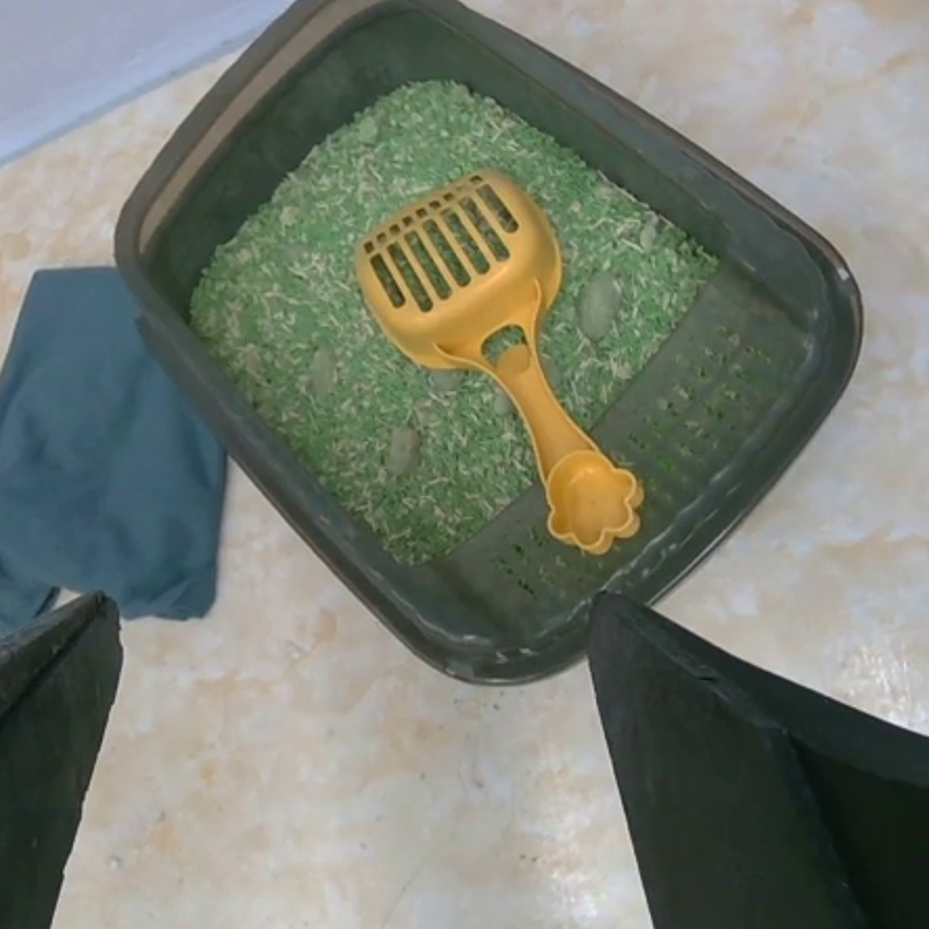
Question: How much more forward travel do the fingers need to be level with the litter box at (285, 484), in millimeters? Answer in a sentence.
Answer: In the gripper's forward direction, the gap from the tips to the litter box at (285, 484) measures 180mm.

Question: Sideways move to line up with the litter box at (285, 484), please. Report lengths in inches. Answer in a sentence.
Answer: For the fingers to line up with the litter box at (285, 484), the hand should shift 1.6in left.

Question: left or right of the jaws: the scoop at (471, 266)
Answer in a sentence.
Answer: Relative to the end effector, the scoop at (471, 266) falls on the right.

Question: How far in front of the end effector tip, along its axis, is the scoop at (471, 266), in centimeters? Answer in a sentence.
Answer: The fingertips would come level with the scoop at (471, 266) after a forward move of 26.5cm.

